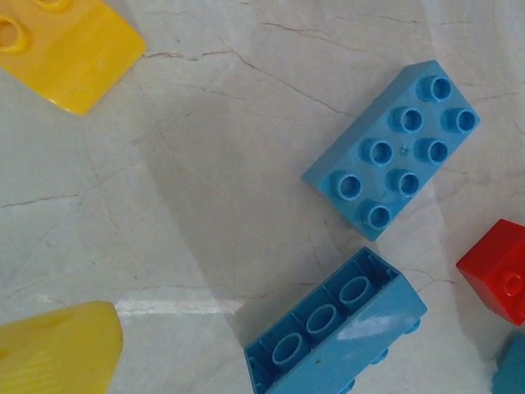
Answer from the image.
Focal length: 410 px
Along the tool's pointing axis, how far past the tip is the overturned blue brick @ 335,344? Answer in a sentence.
The remaining forward travel before the fingers are even with the overturned blue brick @ 335,344 is 28mm.

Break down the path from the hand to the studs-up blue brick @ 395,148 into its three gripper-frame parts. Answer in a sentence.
The three-part move needed to put the fingertips on the studs-up blue brick @ 395,148 is 26mm to the right, 14mm up and 68mm forward.

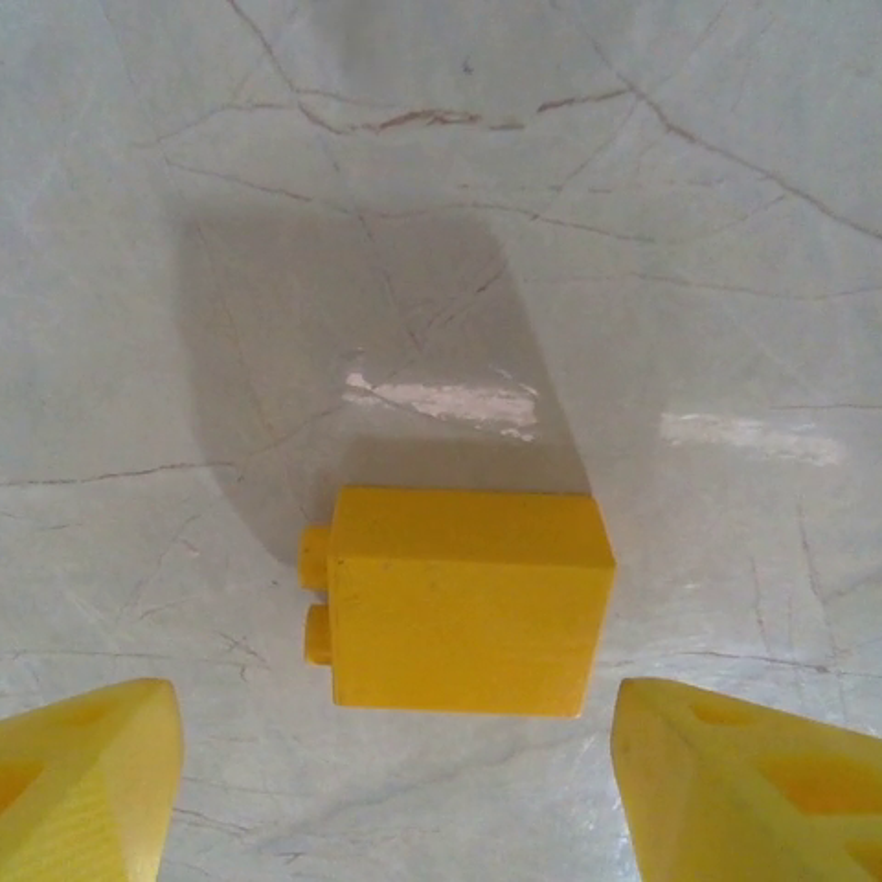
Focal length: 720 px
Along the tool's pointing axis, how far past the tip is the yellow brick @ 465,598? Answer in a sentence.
The remaining forward travel before the fingers are even with the yellow brick @ 465,598 is 11mm.

